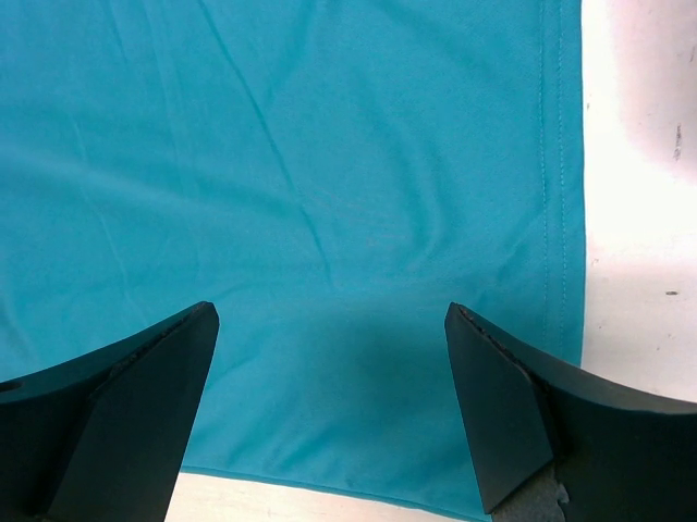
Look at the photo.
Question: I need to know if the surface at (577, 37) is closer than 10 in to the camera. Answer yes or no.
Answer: Yes

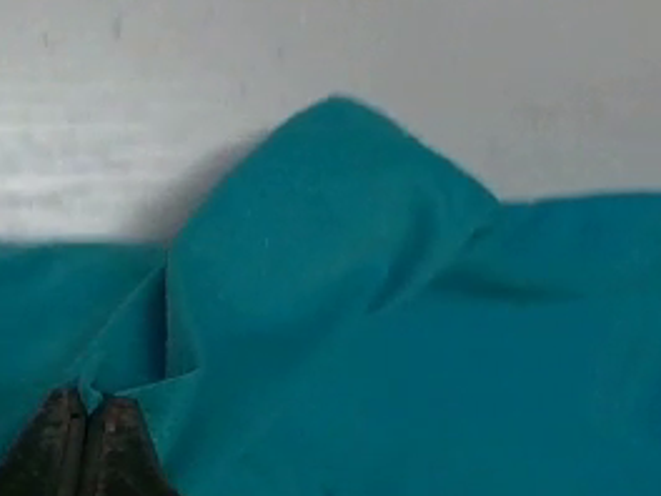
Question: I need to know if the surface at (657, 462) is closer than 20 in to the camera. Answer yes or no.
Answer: Yes

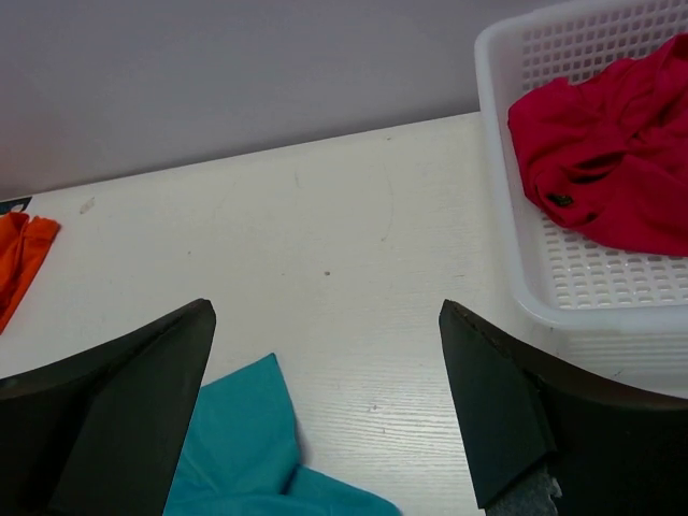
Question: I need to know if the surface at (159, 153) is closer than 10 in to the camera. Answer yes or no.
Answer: No

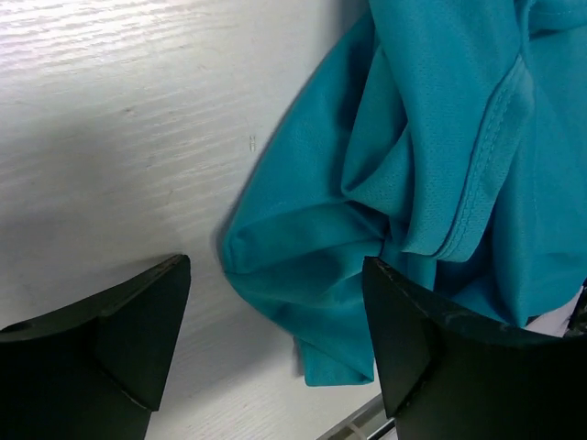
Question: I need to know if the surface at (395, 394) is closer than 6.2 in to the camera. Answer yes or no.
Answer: Yes

